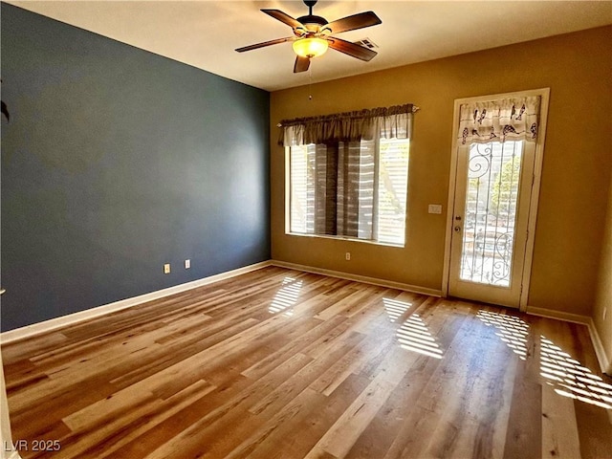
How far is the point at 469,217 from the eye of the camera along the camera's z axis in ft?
13.0

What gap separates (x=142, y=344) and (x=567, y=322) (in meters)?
4.23

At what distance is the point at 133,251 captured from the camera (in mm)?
3842

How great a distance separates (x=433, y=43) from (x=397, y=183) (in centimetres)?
166

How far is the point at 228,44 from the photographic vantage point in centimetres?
358

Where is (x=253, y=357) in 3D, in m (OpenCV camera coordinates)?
(-0.43, 1.05, 2.72)

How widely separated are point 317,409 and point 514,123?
11.4 feet

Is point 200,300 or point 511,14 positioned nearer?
point 511,14

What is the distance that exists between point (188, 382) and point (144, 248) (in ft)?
6.93

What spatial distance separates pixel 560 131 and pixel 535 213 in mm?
868

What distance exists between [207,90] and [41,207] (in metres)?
2.49

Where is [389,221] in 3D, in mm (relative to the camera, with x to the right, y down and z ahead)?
(1166, -113, 4605)

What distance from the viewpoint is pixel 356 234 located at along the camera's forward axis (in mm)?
4910

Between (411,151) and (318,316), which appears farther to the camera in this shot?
(411,151)

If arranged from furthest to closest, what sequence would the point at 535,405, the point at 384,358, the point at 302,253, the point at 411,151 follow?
1. the point at 302,253
2. the point at 411,151
3. the point at 384,358
4. the point at 535,405

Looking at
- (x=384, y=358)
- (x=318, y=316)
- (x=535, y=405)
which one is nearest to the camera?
(x=535, y=405)

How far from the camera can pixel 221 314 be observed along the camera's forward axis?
3.62m

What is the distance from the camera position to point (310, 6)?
276cm

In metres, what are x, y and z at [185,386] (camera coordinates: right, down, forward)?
(-0.84, 1.10, 2.31)

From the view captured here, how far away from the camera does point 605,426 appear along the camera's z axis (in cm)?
196

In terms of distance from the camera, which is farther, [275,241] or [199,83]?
[275,241]

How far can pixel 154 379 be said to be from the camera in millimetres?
2402

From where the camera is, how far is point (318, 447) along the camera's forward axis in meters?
1.79
